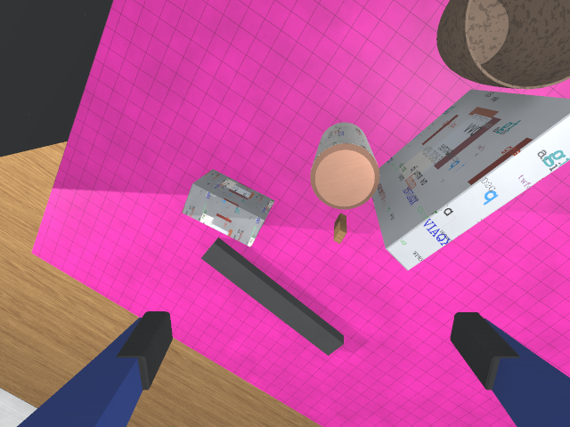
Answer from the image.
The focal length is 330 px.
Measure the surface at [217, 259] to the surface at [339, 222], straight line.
0.172 meters.
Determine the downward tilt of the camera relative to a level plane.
66 deg.
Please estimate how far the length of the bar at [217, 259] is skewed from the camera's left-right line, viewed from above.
39 deg.
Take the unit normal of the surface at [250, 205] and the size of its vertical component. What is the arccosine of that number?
90 deg.
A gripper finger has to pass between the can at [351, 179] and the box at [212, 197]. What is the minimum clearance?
0.080 meters.
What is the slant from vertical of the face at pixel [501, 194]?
90 deg.
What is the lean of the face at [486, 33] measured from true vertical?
90 deg.
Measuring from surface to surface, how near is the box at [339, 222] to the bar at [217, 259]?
0.122 meters.
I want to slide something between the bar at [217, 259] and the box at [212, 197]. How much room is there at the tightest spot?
0.047 meters.
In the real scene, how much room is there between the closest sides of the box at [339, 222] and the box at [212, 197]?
0.079 meters.
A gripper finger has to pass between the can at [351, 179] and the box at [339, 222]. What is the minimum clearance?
0.055 meters.
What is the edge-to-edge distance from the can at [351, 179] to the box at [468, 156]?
0.020 meters.
